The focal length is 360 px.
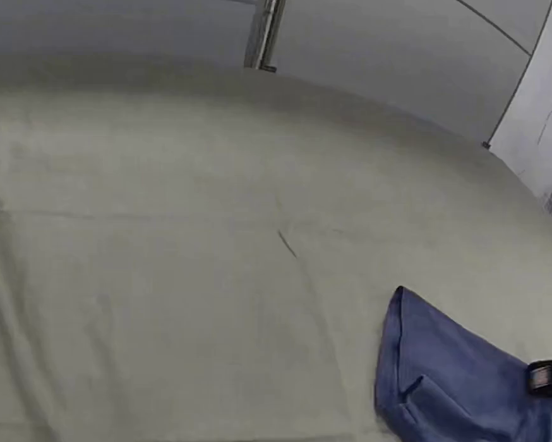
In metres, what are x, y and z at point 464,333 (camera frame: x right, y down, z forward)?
(0.203, 0.103, 0.339)

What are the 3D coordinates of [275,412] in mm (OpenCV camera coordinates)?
(5, 126, 218)

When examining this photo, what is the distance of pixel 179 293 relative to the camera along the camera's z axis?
263 millimetres

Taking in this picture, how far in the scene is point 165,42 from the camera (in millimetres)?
1079

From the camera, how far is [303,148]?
528mm

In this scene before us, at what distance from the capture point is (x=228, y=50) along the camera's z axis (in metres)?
1.161

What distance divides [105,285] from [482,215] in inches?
25.06

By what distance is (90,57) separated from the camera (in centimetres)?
64.6

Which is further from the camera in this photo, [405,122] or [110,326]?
[405,122]

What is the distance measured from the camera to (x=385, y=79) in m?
1.331

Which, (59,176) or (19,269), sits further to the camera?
(59,176)

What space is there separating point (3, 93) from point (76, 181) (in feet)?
1.009

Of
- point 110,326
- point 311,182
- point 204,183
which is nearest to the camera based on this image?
point 110,326

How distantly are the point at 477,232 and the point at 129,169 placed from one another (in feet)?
1.727

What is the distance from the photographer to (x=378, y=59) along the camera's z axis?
1.272 metres

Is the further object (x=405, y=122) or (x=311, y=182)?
(x=405, y=122)

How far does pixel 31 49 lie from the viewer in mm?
932

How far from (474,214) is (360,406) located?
48.2 centimetres

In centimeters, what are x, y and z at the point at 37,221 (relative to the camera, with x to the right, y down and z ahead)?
(-20.7, -0.8, 26.9)

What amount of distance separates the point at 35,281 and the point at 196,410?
0.157 m

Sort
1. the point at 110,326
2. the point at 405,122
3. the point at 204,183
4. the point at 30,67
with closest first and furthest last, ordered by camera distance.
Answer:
the point at 110,326 → the point at 204,183 → the point at 30,67 → the point at 405,122

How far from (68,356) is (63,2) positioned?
1173 mm

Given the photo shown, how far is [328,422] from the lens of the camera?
0.743ft
